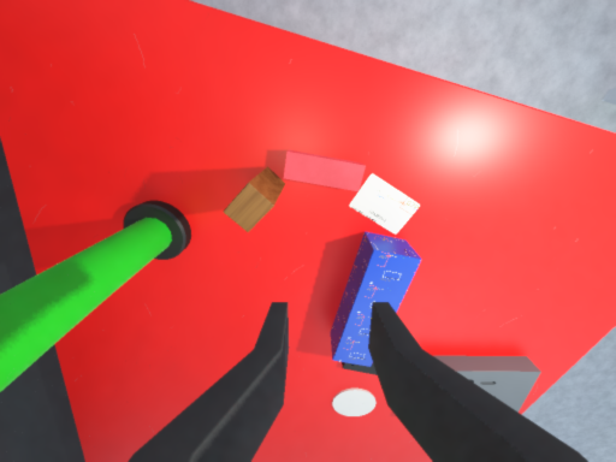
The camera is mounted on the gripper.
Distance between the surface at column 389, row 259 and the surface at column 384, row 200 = 8.5 centimeters
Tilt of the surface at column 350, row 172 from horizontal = 0 deg
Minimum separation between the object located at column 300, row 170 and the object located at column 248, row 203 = 0.8 centimeters
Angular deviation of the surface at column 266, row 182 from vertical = 0 deg
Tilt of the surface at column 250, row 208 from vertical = 90 deg
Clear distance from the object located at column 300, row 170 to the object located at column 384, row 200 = 0.7 centimeters
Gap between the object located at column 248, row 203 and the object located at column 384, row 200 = 9.5 centimeters
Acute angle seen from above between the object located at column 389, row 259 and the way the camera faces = 9 deg
